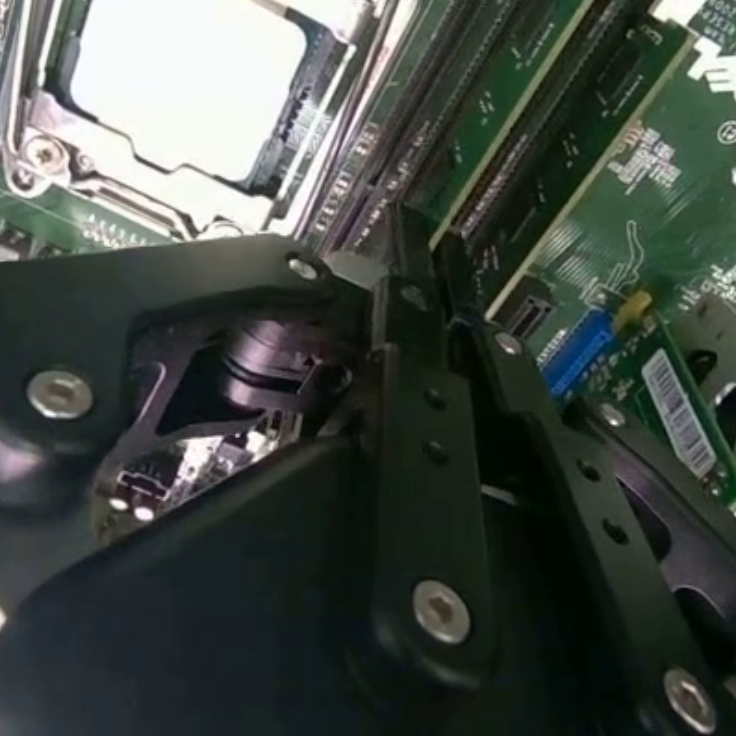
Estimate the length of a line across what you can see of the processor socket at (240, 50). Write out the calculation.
Actual size: about 7.6 cm
Endpoints: (28, 11), (380, 77)
Apparent size = sqrt((380 - 28)^2 + (77 - 11)^2) = 358 px
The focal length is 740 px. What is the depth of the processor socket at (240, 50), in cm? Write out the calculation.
Distance from the camera = focal length * actual size / apparent size = 740 * 7.6 / 358 = 15.7 cm
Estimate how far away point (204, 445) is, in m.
0.220
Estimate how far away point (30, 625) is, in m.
0.056
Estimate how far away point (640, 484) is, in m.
0.111
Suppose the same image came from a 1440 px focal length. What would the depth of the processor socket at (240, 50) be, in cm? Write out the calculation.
Distance from the camera = focal length * actual size / apparent size = 1440 * 7.6 / 358 = 30.6 cm
